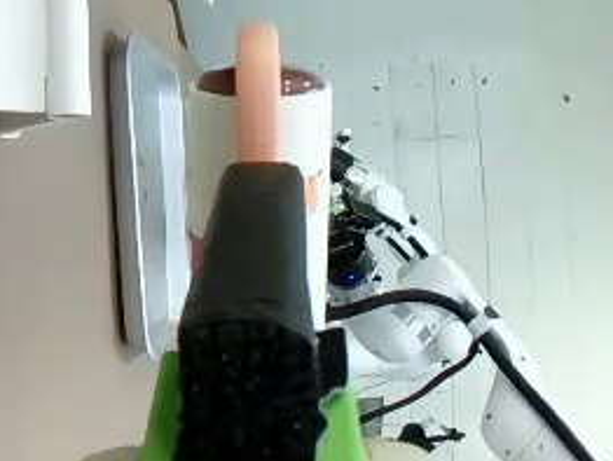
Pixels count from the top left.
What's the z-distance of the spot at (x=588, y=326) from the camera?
398.3 cm
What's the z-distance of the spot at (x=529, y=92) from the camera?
401.7 cm
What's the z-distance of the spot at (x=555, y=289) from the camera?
400.1 cm
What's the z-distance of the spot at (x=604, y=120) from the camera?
399.2 cm
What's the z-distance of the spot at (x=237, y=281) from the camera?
12.0 cm
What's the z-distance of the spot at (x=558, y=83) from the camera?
401.2 cm
